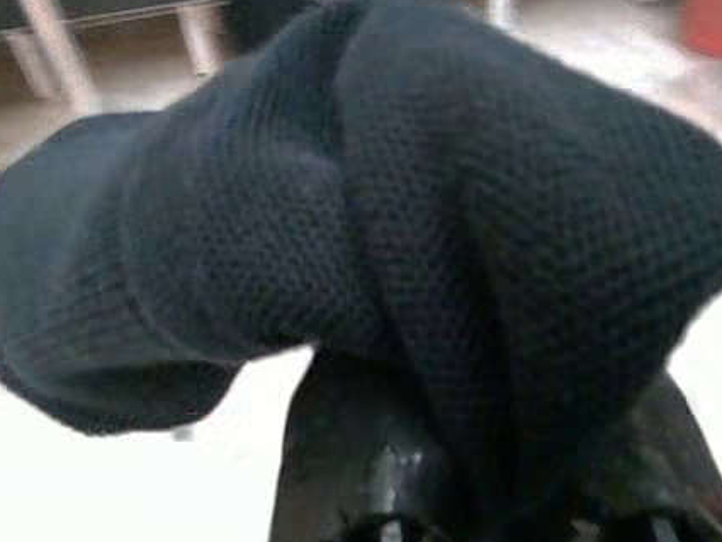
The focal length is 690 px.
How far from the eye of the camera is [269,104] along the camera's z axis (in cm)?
6.4

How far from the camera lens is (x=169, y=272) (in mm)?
63

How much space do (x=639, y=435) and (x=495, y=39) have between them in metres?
0.039

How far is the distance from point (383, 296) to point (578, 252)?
0.054ft

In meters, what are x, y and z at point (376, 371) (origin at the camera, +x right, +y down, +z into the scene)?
(0.001, 0.009, 0.062)

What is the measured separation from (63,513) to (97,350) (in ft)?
2.929

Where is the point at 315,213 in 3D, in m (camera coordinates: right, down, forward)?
(-0.004, -0.005, 0.058)

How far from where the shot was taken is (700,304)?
6.1cm

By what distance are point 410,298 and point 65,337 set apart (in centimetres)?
5.1

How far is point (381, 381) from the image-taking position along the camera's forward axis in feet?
0.200

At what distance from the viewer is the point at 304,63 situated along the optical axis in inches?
2.57

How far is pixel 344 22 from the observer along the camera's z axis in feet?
0.223

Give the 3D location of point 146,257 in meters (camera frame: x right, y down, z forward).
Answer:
(-0.020, -0.001, 0.065)

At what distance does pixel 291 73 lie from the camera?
0.065 m

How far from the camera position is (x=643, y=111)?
0.207 feet

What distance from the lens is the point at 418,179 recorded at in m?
0.055

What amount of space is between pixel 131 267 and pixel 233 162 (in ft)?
0.054

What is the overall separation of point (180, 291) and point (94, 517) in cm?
89.8
